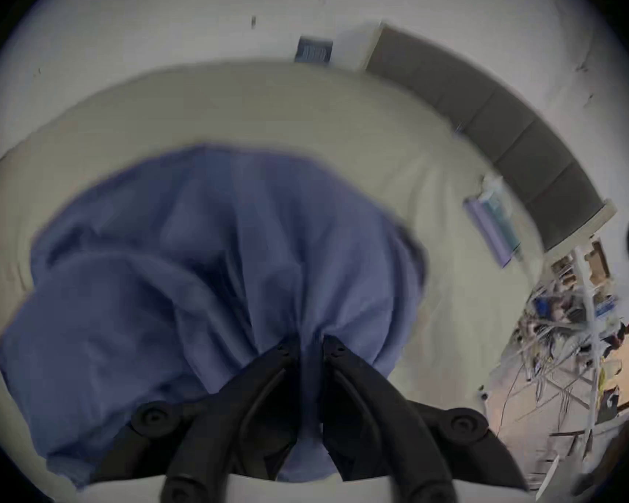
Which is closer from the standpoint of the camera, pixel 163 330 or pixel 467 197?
pixel 163 330

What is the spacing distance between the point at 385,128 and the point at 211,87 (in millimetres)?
407

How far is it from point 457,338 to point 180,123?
1.648 ft

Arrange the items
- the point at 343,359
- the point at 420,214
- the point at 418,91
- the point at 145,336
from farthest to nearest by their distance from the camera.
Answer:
the point at 418,91 > the point at 420,214 > the point at 145,336 > the point at 343,359

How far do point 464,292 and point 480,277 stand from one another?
0.202 feet

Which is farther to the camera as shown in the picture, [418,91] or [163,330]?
[418,91]

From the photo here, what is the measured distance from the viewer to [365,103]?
44.2 cm

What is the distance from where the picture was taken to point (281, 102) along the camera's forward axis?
345 mm

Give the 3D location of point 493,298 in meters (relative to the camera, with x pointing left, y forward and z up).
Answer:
(-0.286, 0.247, -0.075)

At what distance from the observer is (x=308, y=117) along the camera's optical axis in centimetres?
33.1

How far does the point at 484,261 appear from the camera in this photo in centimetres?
28.0

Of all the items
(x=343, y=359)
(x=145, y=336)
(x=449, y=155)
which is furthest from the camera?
(x=449, y=155)

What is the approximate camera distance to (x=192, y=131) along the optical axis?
0.247m

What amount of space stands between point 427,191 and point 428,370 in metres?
0.272

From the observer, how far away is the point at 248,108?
309mm

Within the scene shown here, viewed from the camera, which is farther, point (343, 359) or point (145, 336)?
point (145, 336)

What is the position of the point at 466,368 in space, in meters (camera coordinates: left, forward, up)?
(-0.186, 0.183, -0.142)

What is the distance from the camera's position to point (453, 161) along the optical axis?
403mm

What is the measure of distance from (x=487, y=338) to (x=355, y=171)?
310 mm

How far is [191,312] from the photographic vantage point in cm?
14.5

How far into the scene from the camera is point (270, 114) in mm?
311

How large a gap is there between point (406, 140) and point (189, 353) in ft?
1.643

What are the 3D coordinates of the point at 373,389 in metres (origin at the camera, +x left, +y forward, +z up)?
(-0.021, 0.061, -0.049)
